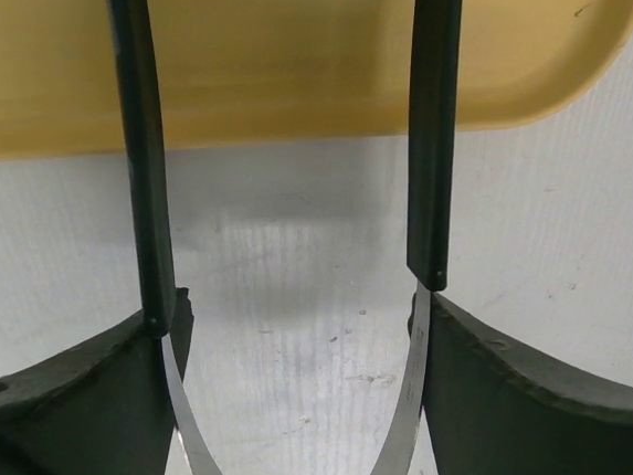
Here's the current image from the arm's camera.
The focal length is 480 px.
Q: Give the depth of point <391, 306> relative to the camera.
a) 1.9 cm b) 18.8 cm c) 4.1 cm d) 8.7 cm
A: b) 18.8 cm
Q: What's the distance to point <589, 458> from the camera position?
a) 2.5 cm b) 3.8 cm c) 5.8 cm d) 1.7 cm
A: c) 5.8 cm
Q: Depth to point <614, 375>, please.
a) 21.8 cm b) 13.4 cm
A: a) 21.8 cm
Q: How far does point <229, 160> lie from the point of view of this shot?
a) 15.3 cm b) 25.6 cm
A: a) 15.3 cm
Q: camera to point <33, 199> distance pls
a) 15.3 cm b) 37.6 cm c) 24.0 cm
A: a) 15.3 cm
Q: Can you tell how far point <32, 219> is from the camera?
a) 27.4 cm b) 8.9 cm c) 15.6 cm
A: c) 15.6 cm
